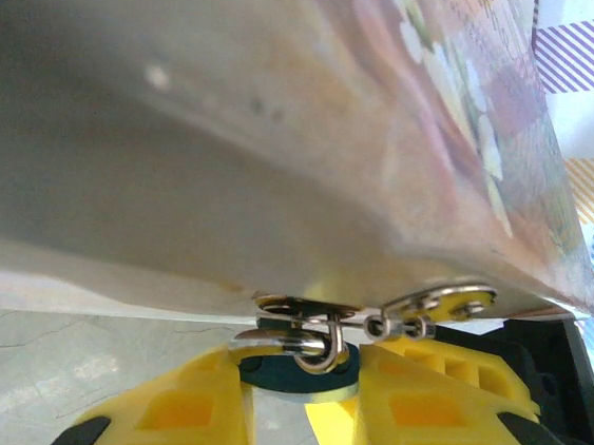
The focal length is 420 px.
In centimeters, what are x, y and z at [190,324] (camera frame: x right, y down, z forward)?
(-4.8, 4.6, 18.6)

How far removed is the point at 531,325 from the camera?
0.160m

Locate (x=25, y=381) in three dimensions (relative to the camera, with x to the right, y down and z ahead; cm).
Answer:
(-9.2, 5.4, 14.0)

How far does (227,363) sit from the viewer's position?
0.082 m

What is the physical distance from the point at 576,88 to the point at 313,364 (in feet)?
2.045

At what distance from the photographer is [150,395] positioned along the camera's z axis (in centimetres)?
7.1

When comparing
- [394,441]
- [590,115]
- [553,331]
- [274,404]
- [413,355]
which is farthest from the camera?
[590,115]

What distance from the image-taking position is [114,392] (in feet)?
0.538

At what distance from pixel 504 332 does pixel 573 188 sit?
0.499m

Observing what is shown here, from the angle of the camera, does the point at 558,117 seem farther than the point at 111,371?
Yes

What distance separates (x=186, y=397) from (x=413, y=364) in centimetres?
4.3

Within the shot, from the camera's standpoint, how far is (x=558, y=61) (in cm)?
54.9

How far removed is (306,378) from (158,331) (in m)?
0.109

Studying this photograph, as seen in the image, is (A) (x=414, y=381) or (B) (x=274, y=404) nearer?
(A) (x=414, y=381)

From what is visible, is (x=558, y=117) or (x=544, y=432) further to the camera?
(x=558, y=117)

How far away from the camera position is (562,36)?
1.774ft

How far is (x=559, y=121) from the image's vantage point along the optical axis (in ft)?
1.830

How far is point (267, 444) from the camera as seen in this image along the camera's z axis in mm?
234

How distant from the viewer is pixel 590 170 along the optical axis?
1.781ft

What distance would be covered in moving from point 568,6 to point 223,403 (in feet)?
2.201

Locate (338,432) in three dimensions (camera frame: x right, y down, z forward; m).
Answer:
(0.012, 0.059, 0.118)

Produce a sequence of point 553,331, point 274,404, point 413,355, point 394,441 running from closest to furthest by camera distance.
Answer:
point 394,441 → point 413,355 → point 553,331 → point 274,404
